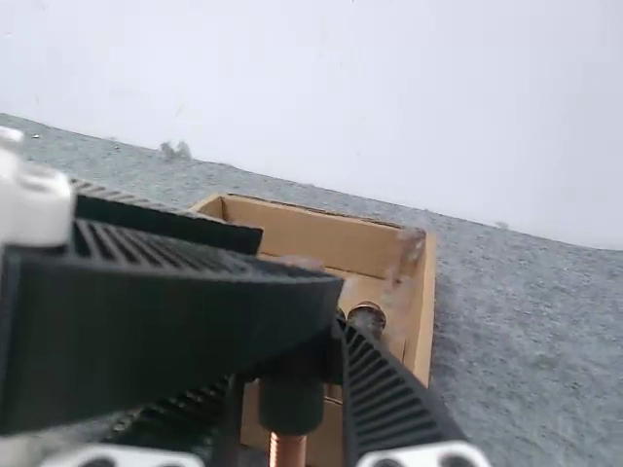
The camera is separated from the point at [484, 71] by 41.2 cm.
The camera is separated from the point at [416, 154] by 46.3 cm.
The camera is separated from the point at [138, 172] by 50.2 cm.
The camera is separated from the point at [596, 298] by 36.7 cm.
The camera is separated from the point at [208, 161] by 55.0 cm.
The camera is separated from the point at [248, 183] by 50.1 cm.
